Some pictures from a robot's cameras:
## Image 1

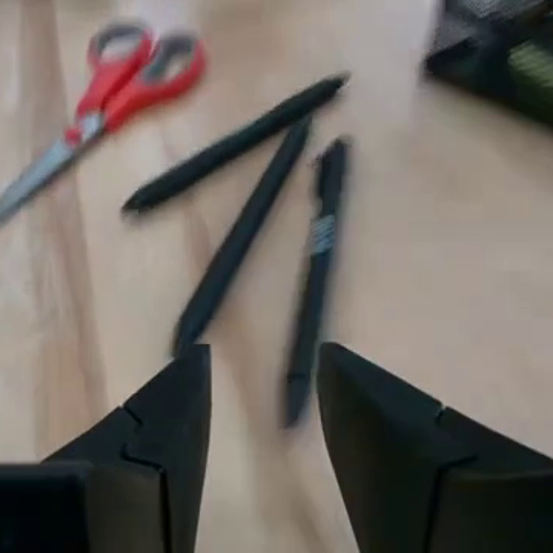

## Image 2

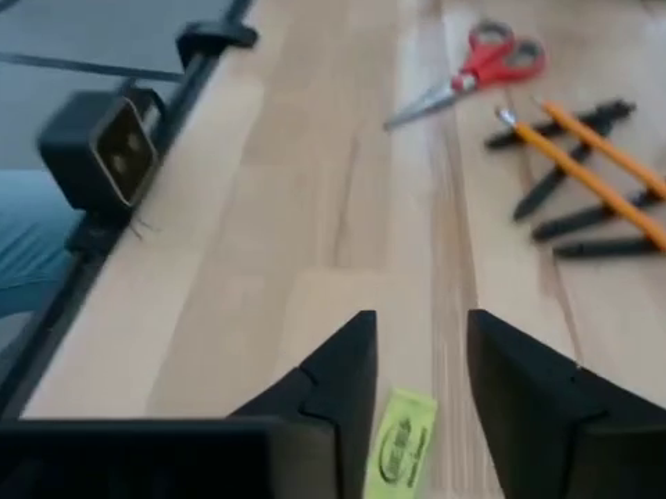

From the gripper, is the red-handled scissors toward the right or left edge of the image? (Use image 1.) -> left
